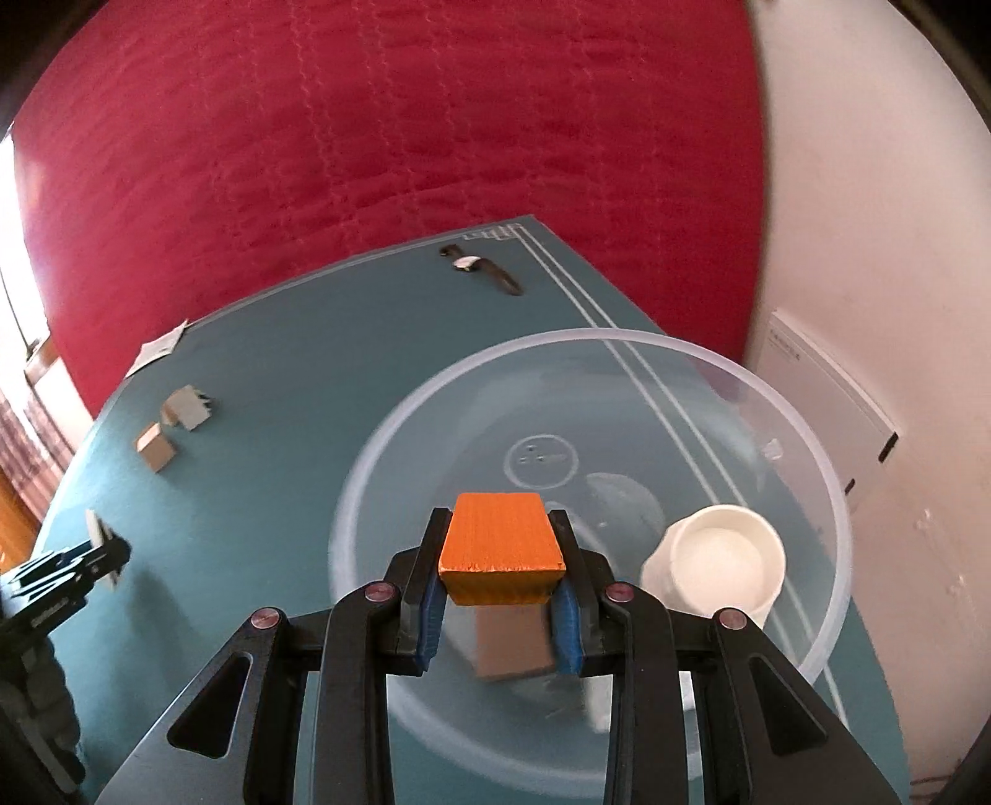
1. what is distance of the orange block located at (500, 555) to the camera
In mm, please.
88 mm
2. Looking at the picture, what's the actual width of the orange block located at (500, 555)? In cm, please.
2.9 cm
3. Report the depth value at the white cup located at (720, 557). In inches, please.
5.0 in
